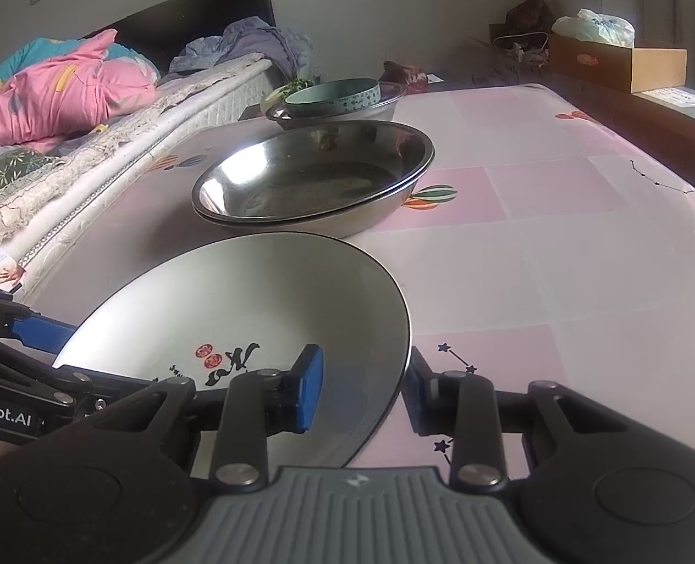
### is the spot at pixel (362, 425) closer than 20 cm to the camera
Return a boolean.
true

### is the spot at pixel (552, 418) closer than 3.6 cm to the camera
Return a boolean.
false

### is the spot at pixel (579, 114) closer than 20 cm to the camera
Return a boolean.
false

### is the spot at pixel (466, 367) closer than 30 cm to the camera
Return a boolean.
true

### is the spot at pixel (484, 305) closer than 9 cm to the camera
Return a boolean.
false

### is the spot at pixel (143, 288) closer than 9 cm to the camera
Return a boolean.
false

